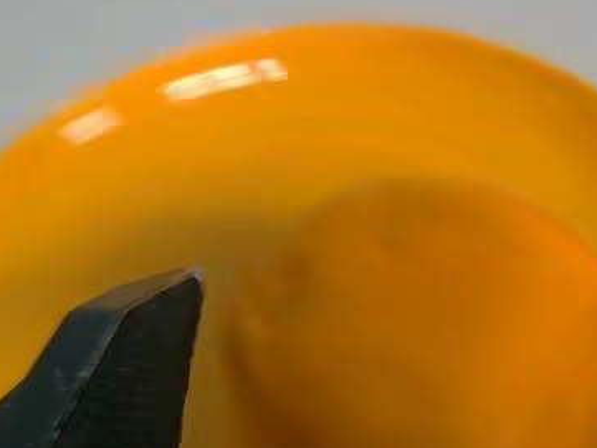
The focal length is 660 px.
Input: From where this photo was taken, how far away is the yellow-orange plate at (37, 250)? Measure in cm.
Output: Around 19.4 centimetres.
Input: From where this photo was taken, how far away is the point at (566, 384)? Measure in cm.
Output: Around 8.3 centimetres.
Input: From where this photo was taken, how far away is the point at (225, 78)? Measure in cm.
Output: Around 22.2 centimetres.
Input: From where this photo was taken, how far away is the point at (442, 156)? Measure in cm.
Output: Around 19.5 centimetres.
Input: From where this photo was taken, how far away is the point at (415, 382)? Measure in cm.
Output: Around 8.2 centimetres.
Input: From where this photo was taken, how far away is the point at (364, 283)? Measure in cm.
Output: Around 8.9 centimetres.
